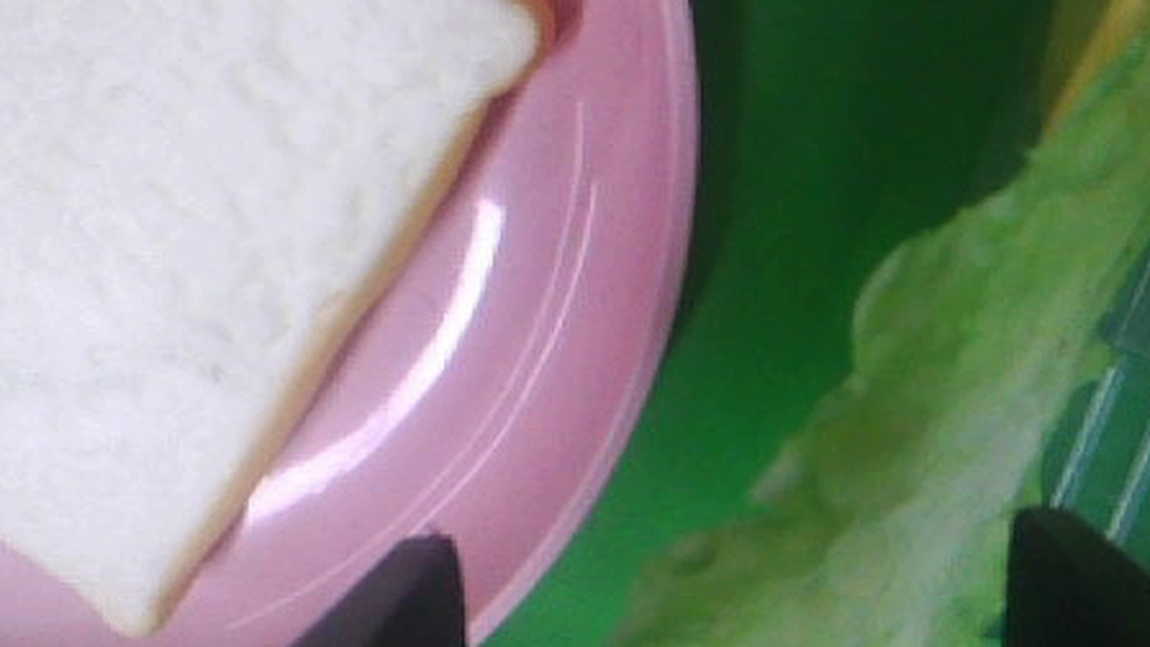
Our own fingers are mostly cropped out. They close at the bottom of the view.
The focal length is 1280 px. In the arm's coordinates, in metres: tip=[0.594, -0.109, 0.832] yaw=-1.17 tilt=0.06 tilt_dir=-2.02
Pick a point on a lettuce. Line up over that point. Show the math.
Lettuce: pixel (922, 560)
Spot straight below the gripper: (718, 613)
Offset right in the image ≈ 0.025 m
Offset up in the image ≈ -0.011 m (measured in the arm's xy plane; from this camera angle, the point appears above the landing spot)
Image right, in the arm's axes = (cos(yaw), sin(yaw)) = (cos(-1.17), sin(-1.17)) = (0.390, -0.921)
Image up, in the arm's axes = (-sin(yaw), cos(yaw)) = (0.921, 0.390)
Move = offset right * image right + offset up * image up = 0.025 * (0.390, -0.921) + (-0.011) * (0.921, 0.390) = (0.000, -0.027) m
Target = tip + move = (0.594, -0.109) + (0.000, -0.027) = (0.594, -0.136) m
Distance to move = sqrt(0.000^2 + (-0.027)^2) = 0.027 m
Lined up already (within 0.02 m)? 0.027 >= 0.02, so no
